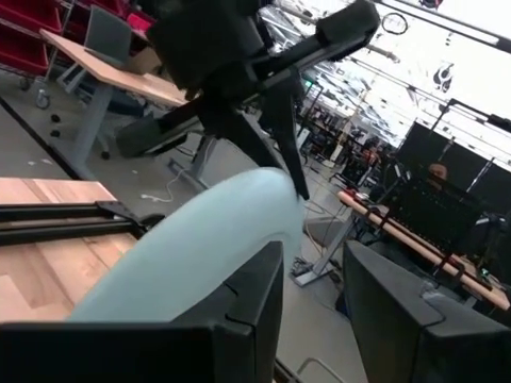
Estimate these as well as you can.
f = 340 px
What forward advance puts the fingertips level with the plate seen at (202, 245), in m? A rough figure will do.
0.03
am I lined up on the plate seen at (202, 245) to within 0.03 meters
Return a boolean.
False
